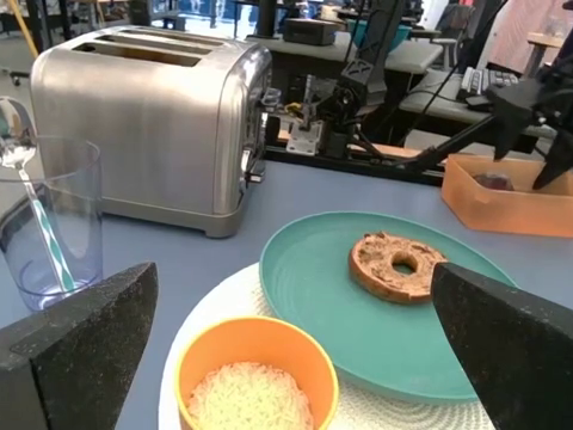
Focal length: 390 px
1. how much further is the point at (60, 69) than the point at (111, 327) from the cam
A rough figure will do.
Approximately 31 cm
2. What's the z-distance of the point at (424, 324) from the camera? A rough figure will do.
Approximately 37 cm
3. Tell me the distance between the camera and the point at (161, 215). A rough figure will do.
Approximately 45 cm
